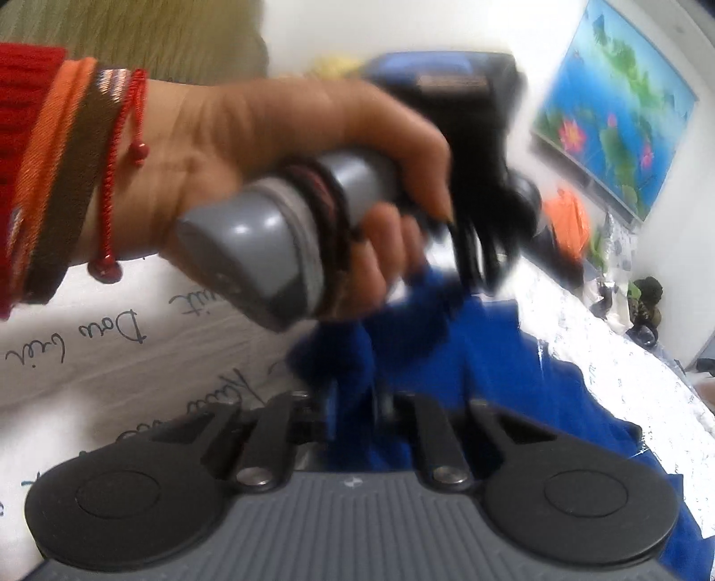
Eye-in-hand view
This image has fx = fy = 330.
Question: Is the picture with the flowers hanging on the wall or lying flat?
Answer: Hanging on the wall

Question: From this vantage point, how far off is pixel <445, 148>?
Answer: 11.1 centimeters.

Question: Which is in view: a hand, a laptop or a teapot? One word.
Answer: Hand

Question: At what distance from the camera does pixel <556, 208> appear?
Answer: 128.2 centimeters.

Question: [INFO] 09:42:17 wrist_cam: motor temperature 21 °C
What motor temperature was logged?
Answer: The logged motor temperature was 21 °C.

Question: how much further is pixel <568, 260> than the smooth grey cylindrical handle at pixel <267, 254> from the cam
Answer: 60.7 centimeters.

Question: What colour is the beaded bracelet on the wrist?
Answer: Red

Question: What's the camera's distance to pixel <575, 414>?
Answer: 22.7 centimeters.

